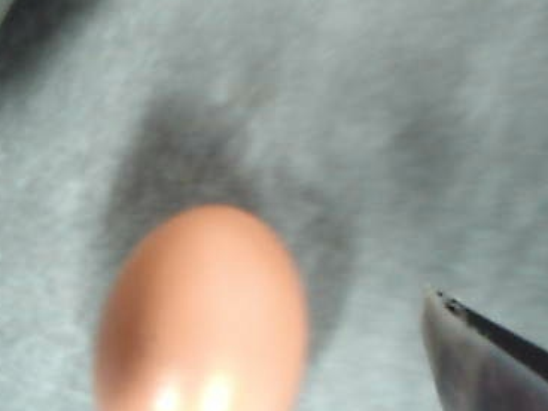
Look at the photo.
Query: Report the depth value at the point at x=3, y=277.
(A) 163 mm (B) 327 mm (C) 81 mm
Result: (A) 163 mm
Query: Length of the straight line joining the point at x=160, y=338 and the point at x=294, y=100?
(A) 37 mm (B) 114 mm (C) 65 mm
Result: (C) 65 mm
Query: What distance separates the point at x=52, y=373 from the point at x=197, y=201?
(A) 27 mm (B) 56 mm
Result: (B) 56 mm
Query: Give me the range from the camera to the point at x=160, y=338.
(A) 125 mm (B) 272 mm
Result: (A) 125 mm
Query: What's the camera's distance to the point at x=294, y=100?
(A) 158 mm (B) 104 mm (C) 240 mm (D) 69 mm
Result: (A) 158 mm
